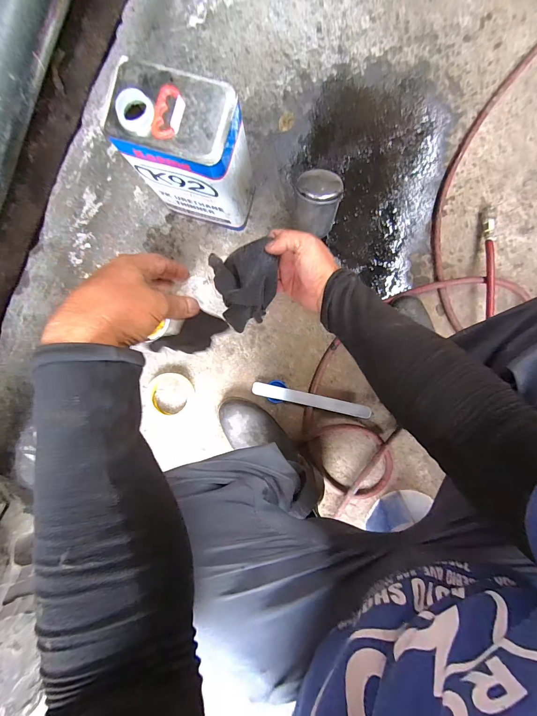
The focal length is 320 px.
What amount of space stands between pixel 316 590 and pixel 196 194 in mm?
560

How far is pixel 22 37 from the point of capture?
9.41 inches

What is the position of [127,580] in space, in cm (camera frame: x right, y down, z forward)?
(-8.5, 13.4, 19.3)

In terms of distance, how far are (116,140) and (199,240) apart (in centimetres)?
24.6

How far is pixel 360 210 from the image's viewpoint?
61.8 cm

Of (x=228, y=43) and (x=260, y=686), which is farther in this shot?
(x=228, y=43)

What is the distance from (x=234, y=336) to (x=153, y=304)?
41.3cm

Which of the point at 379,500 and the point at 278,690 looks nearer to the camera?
the point at 278,690

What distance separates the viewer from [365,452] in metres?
0.656

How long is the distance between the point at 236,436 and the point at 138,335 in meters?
0.431

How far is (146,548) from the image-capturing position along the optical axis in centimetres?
20.3

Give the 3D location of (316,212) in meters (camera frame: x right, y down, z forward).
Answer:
(0.080, -0.242, 0.533)

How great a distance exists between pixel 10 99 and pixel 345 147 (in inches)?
21.17

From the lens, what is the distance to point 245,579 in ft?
0.921

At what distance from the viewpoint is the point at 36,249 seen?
0.680 m

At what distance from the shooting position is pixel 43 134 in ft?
2.409

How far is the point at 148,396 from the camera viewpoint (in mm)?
669

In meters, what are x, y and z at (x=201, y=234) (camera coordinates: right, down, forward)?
(-0.137, -0.251, 0.654)

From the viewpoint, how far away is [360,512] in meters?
0.662

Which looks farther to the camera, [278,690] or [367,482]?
[367,482]

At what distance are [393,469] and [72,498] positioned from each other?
0.608 meters
